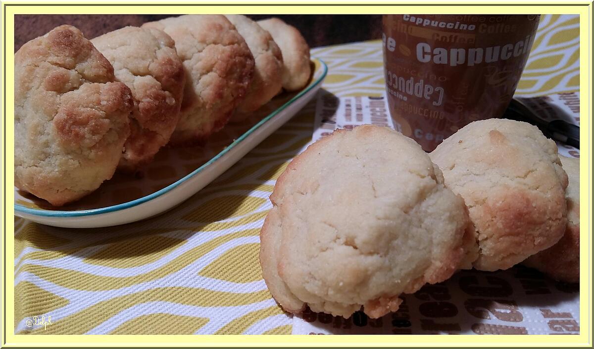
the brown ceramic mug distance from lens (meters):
0.29
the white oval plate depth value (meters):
0.32
